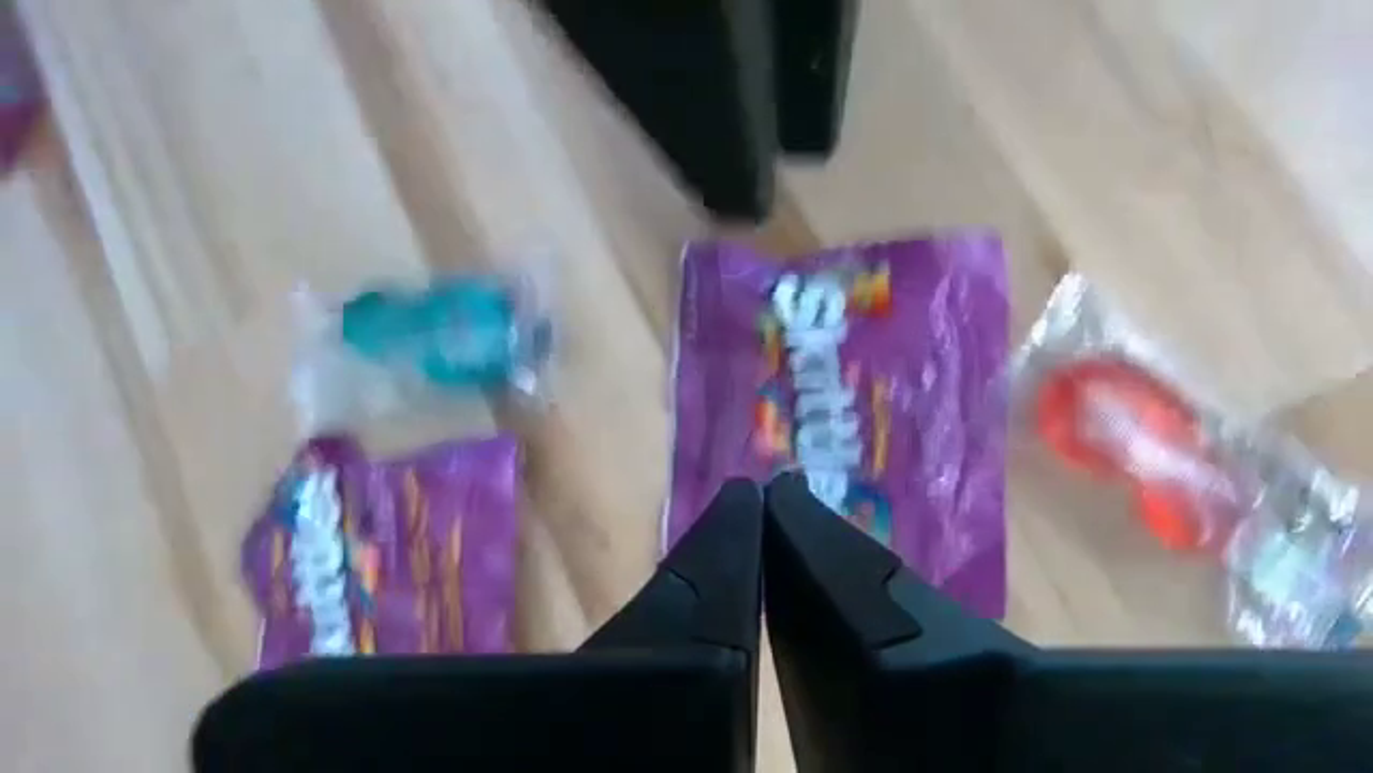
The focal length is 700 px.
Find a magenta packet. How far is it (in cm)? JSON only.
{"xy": [837, 383], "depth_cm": 15.2}
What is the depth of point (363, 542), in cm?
16.5
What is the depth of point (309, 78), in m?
0.190
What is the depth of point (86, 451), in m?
0.193
